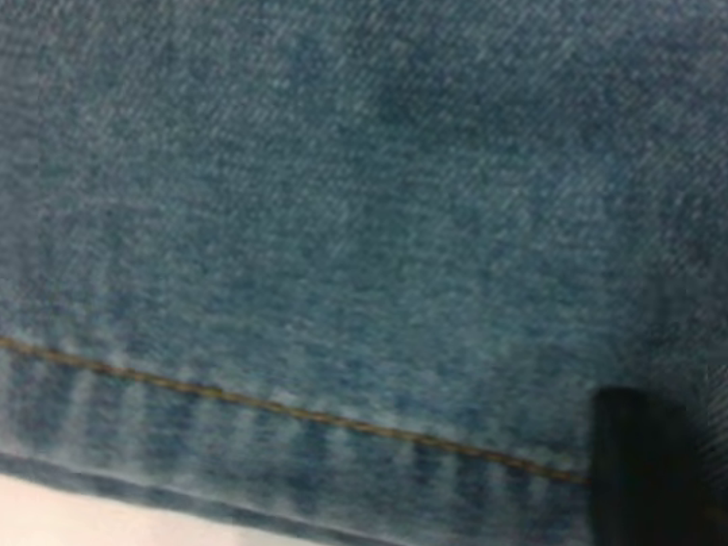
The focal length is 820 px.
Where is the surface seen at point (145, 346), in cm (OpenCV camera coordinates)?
(-3.4, 1.1, 12.9)

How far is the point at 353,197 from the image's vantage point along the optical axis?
0.116m

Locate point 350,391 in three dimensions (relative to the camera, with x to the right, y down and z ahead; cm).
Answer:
(-0.2, 1.8, 12.9)

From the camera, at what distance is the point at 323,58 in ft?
0.355

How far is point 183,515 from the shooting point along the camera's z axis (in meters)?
0.137

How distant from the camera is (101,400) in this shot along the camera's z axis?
12.9 cm

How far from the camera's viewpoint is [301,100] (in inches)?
4.38

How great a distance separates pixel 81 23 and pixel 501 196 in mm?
60

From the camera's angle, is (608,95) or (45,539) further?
(45,539)

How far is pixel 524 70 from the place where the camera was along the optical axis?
0.106 m

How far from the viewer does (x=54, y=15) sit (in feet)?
0.358

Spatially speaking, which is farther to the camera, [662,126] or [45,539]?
[45,539]

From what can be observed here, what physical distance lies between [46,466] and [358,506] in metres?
0.050

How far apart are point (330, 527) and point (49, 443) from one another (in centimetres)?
4.5

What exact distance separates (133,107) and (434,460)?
0.068 m

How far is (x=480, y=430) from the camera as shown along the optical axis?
12.9 centimetres

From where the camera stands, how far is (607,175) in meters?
0.112

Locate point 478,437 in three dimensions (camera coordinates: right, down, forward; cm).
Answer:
(1.8, 2.6, 12.9)

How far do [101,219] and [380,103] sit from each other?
0.044 meters
